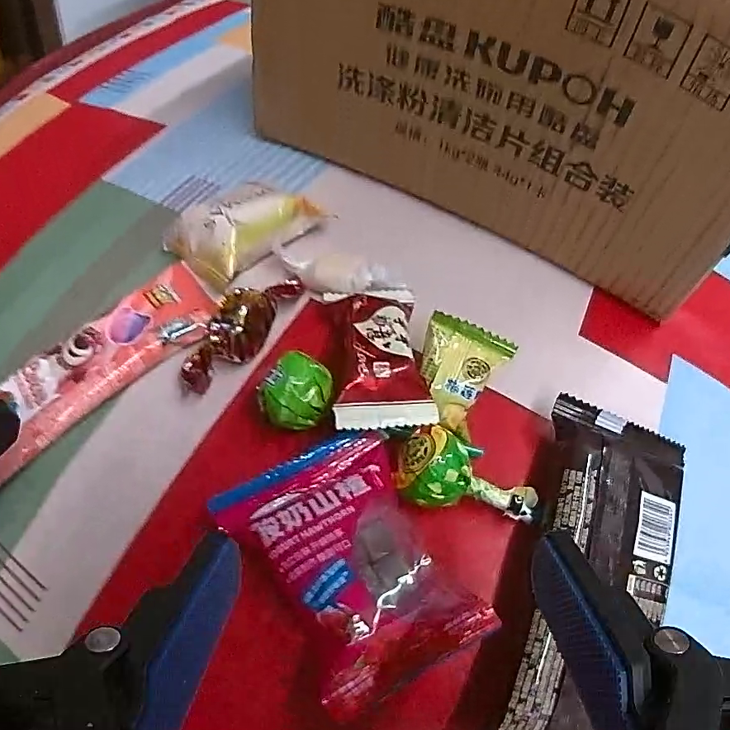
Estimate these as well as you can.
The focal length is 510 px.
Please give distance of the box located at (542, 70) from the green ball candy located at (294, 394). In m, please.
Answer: About 0.143 meters, straight-line.
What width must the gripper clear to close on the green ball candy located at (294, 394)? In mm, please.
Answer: Something like 21 millimeters.
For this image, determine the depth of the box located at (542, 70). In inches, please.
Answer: Estimated at 5.9 inches.
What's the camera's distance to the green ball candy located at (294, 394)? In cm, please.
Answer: 15.5 centimeters or so.
